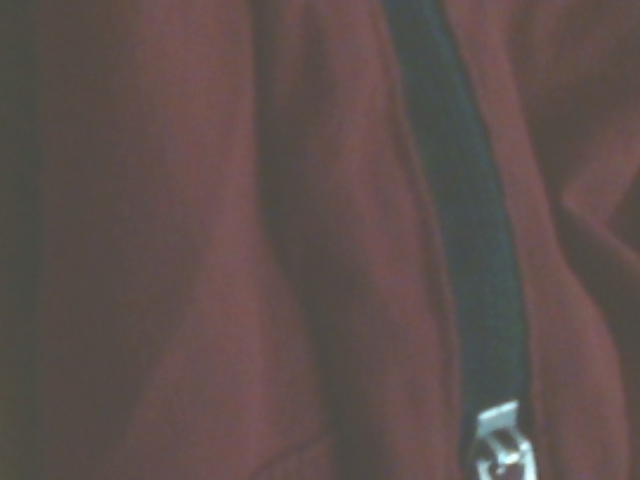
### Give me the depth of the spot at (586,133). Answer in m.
~0.166 m

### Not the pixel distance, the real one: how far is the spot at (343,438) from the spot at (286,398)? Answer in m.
~0.008 m

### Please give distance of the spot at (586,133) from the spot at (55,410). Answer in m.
~0.076 m

